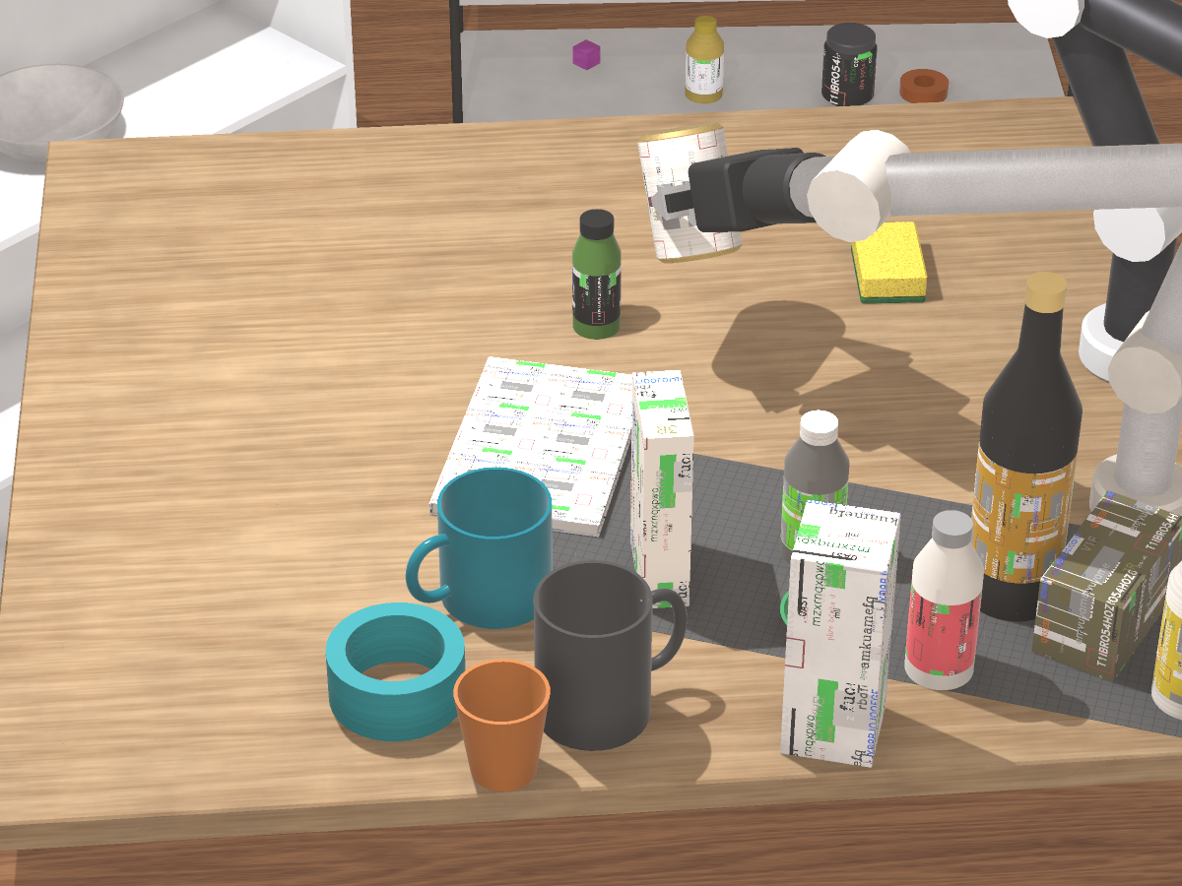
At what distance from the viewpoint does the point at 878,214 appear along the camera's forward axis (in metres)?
2.297

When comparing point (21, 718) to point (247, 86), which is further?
point (247, 86)

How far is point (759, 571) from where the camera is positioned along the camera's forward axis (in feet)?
8.027

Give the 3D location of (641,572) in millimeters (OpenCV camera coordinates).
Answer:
(40, 103, 2391)

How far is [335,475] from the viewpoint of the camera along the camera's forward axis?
2546 mm

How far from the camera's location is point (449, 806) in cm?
224.7

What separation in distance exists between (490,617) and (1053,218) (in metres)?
0.786

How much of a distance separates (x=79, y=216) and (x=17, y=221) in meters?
0.152

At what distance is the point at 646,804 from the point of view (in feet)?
7.426

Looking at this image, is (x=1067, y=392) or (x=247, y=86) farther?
(x=247, y=86)

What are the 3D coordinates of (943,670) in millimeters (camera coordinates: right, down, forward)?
(271, 176, 2322)

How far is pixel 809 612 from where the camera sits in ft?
7.176

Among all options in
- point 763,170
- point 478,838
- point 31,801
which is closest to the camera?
point 31,801

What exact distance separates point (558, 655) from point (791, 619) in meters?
0.177

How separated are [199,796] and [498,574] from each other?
11.60 inches

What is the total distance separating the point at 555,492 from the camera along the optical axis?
2.507m

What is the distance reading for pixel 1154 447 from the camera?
7.996 feet
